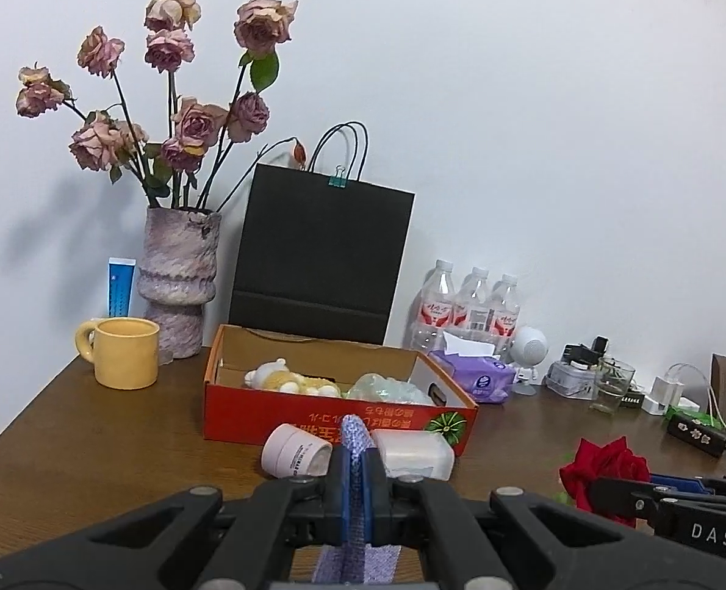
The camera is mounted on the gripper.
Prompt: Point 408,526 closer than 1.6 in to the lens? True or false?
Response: false

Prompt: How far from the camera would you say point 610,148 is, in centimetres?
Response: 88.5 cm

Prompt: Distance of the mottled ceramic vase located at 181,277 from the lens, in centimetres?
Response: 65.6 cm

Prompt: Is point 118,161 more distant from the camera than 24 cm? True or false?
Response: true

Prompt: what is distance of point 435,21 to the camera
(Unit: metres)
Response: 0.765 m

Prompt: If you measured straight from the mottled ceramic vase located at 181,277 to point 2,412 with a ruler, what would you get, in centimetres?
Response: 57.6 cm

